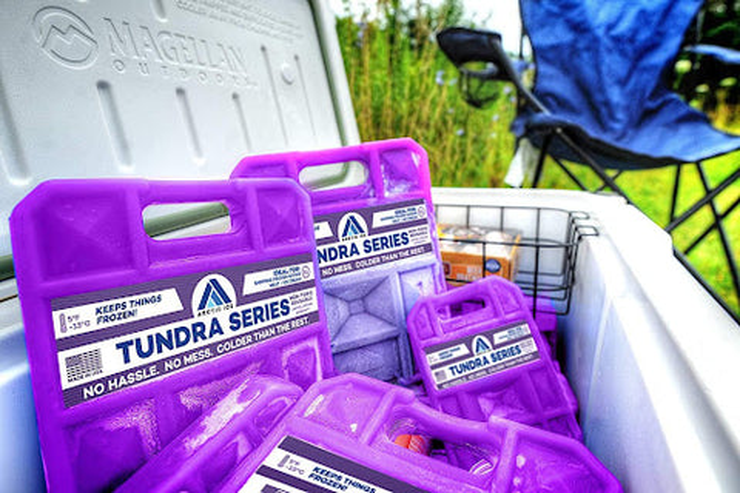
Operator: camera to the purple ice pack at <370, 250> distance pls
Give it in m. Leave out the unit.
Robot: 0.562
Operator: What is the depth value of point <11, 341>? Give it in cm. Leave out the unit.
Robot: 35.4
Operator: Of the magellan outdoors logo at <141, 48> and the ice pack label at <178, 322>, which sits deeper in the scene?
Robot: magellan outdoors logo
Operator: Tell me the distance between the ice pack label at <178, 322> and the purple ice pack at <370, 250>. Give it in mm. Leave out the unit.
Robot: 238
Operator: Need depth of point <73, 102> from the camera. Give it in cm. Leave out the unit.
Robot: 47.6
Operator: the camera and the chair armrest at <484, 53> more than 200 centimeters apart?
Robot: no
